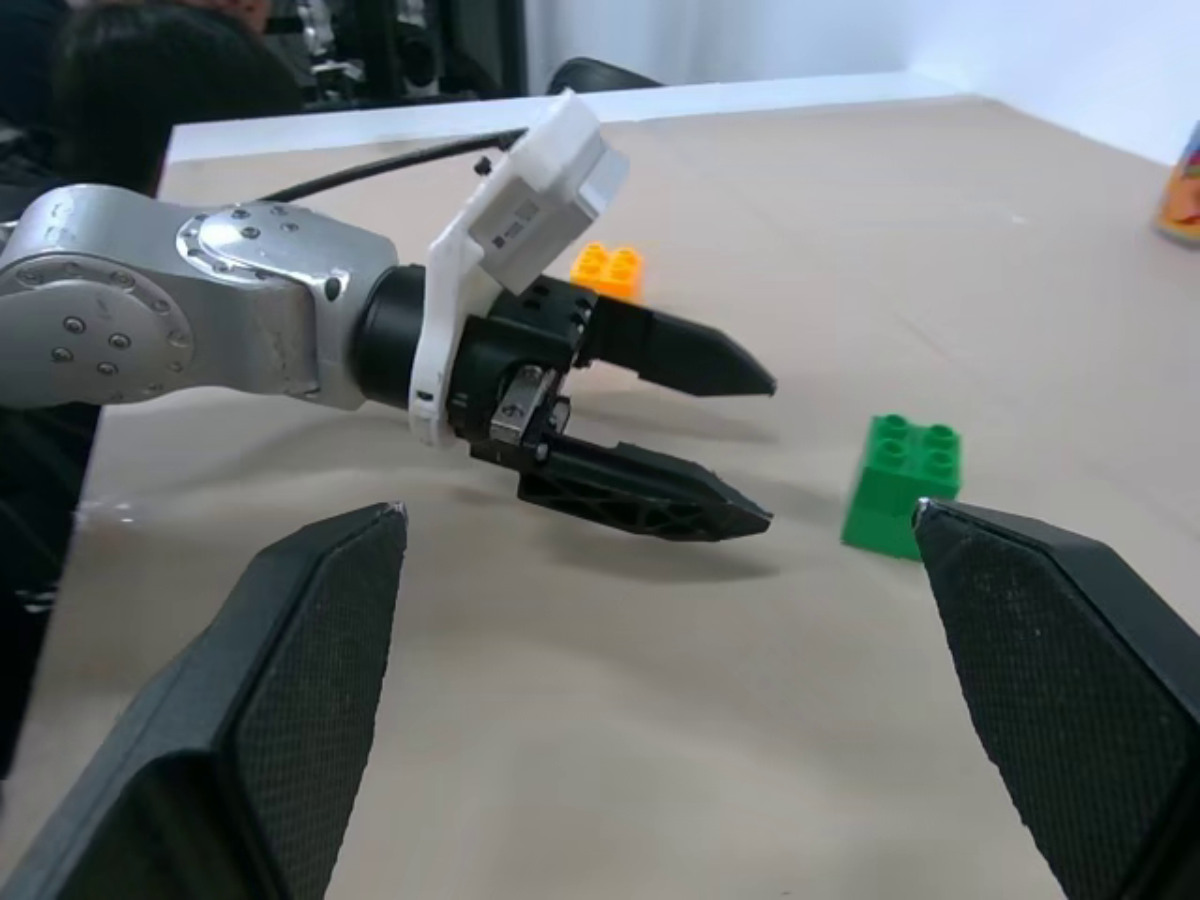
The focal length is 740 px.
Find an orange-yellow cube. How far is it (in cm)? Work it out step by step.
Location: (604, 272)
Opposite edges: (573, 267), (642, 275)
Size in pixels = √((642 − 573)² + (275 − 267)²) = 69 px
Real size ≈ 3.5 cm
Depth = focal length × real size / size in pixels = 740 × 3.5 / 69 = 37.5 cm
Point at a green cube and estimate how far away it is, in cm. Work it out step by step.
Location: (900, 488)
Opposite edges: (888, 556), (923, 426)
Size in pixels = √((923 − 888)² + (556 − 426)²) = 135 px
Real size ≈ 4.6 cm
Depth = focal length × real size / size in pixels = 740 × 4.6 / 135 = 25.2 cm
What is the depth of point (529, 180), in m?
0.189
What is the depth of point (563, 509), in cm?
24.0
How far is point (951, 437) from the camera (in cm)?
24.6
